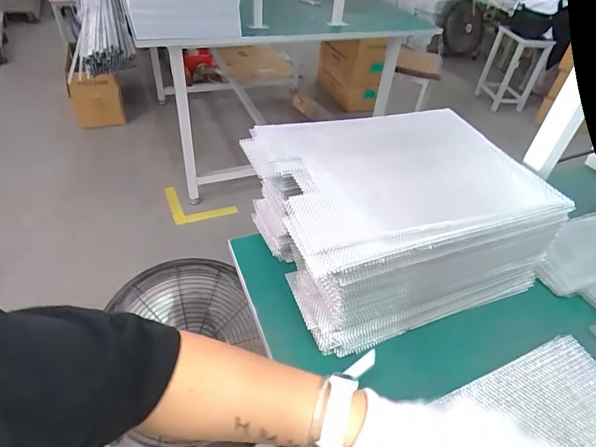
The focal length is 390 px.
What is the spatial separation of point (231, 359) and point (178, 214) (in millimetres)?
1490

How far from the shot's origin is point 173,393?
0.32 m

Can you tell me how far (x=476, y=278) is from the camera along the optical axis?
1.681 ft

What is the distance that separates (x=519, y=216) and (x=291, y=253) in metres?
0.29

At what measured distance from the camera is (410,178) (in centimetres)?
51.9

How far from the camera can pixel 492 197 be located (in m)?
0.50

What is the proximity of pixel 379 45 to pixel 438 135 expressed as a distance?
5.700 ft

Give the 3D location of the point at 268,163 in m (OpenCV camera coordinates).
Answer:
(-0.037, -0.076, 0.500)

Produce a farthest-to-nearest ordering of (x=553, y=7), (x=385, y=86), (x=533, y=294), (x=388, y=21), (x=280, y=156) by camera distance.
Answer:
1. (x=553, y=7)
2. (x=385, y=86)
3. (x=388, y=21)
4. (x=533, y=294)
5. (x=280, y=156)

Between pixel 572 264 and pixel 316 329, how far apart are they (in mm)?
394

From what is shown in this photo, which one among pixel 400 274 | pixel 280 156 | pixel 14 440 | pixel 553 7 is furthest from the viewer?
pixel 553 7

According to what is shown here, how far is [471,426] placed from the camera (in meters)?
0.35

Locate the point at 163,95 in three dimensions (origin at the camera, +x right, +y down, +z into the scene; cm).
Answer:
(-81.0, -77.2, 236.2)

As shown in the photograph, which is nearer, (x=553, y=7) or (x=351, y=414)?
(x=351, y=414)

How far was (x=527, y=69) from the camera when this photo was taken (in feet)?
7.99

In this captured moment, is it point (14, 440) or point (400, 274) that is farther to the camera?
point (400, 274)

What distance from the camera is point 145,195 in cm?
196.2

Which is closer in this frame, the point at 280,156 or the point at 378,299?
the point at 378,299

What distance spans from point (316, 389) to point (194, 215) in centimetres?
148.5

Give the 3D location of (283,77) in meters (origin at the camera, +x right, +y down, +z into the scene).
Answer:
(-0.102, -1.034, 2.776)

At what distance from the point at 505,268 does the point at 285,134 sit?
0.35 metres

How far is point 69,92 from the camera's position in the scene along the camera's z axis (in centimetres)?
215.6

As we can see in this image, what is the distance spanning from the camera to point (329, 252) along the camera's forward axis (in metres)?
0.39
